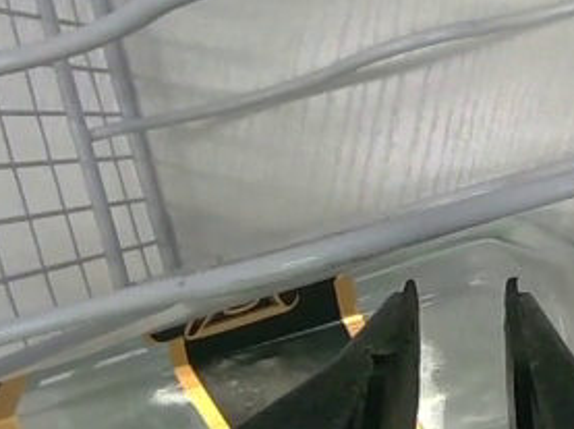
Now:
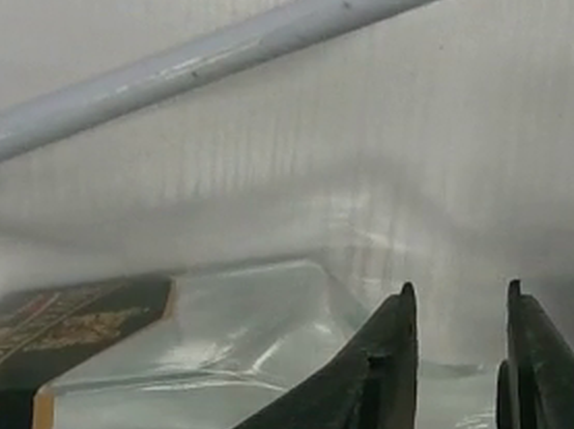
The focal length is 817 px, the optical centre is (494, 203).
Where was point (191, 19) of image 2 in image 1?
[427, 161]
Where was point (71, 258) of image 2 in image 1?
hidden
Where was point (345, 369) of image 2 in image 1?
on the gripper
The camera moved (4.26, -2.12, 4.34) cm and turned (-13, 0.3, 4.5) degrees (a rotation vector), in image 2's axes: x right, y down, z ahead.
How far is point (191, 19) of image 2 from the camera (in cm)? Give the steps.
Match in image 1: (427, 161)
Lens distortion: small
With the camera's turn undone = (427, 161) rotated by (13, -0.3, -4.5) degrees = (409, -24)
Shift in x = 409 − 191 = 218 px
Pixels from centre = 409 − 494 = -85 px
Depth = (focal length × move right − pixels from centre × move ahead) / shift = (817 × 4.26 − (-85) × 4.34) / 218 = (3480.42 − (-368.9)) / 218 = 3849.32 / 218 = 17.7 cm
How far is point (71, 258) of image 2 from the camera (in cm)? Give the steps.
Match in image 1: hidden, so can't triangulate
Depth ≈ 19.6 cm
